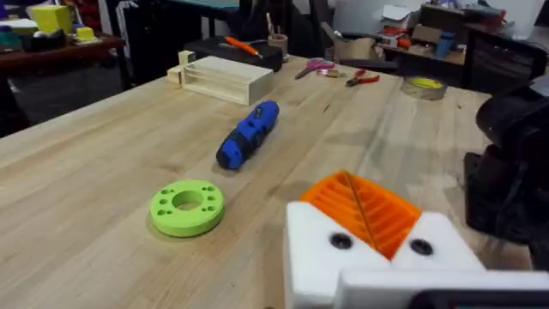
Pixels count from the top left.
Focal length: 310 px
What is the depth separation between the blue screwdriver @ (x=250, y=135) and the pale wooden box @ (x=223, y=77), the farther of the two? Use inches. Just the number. 8.0
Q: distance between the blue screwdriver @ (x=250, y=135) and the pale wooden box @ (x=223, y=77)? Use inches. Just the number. 10.2
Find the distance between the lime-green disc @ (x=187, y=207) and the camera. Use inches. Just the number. 15.8
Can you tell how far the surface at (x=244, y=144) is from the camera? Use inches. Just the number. 19.1
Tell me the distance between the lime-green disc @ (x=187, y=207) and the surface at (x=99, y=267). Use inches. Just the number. 4.5
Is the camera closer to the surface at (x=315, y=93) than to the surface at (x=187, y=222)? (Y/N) N.
